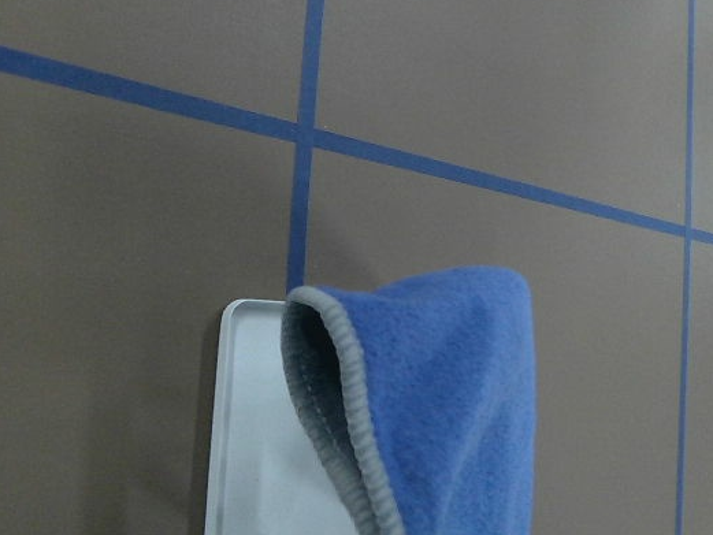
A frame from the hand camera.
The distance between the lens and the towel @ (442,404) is 7.9 in.
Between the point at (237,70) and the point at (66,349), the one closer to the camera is the point at (66,349).
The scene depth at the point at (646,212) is 20.4 in.
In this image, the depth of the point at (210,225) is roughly 11.6 in.
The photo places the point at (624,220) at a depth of 19.6 in.
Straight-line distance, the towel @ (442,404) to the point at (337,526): 6.6 in.
